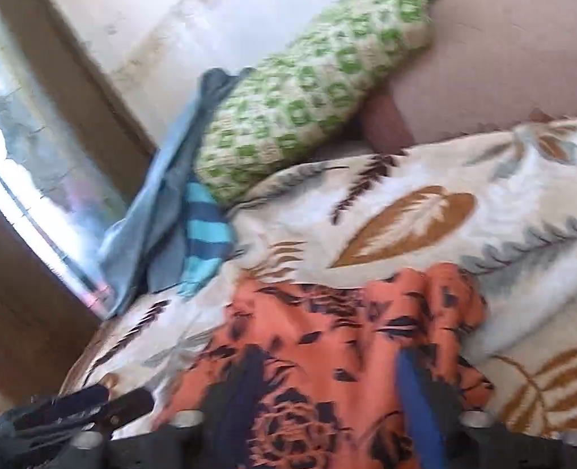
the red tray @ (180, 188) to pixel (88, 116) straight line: Can't see any red tray
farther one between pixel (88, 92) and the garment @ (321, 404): Pixel (88, 92)
